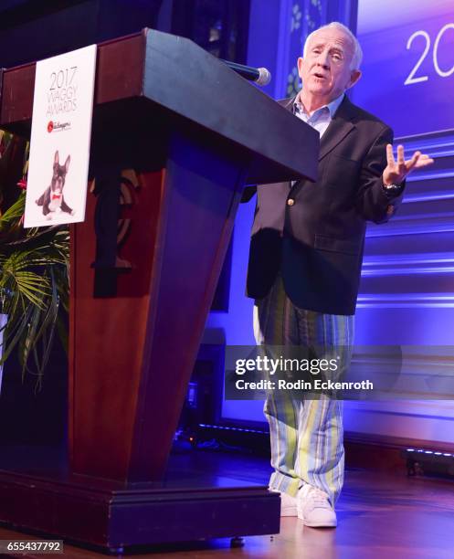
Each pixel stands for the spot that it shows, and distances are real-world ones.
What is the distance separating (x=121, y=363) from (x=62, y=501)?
238 millimetres

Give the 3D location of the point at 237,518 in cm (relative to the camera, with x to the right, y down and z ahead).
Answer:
(2, 41, 139)

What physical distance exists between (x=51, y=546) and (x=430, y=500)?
150 centimetres

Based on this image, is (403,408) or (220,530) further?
(403,408)

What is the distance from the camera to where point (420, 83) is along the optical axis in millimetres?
3047

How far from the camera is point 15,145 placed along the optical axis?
198 centimetres

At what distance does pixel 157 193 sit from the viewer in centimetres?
130

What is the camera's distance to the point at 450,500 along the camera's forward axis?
2473mm

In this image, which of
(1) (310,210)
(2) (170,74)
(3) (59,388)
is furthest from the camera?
(3) (59,388)

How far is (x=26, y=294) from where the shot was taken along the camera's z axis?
6.15 feet

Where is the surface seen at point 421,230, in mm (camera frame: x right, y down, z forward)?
(742, -186, 3062)

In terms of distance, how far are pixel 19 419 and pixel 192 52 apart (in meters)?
1.75

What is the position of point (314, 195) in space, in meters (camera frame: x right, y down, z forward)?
(0.22, -0.21, 1.97)

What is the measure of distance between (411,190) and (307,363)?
1404mm

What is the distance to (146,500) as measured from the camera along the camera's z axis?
4.14 ft

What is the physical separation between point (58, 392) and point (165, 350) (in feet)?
4.79

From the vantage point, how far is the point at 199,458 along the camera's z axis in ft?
10.9

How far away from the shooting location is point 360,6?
129 inches

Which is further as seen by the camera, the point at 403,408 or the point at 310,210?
the point at 403,408

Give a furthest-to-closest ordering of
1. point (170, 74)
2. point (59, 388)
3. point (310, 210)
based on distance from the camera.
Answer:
point (59, 388) > point (310, 210) > point (170, 74)

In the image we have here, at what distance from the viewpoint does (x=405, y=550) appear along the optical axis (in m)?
1.53

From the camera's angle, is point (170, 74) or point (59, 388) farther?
point (59, 388)

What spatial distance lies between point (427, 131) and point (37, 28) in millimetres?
2372
